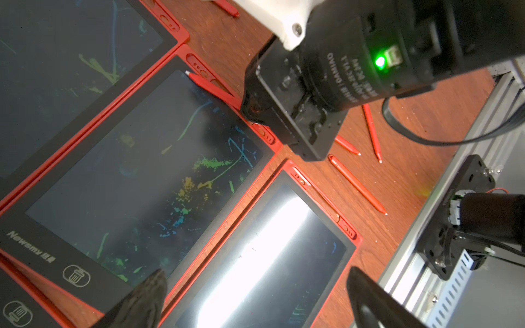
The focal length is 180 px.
- the tablet located at [128, 206] lateral side: Left
- the tablet located at [128, 206] depth from viewpoint: 166 millimeters
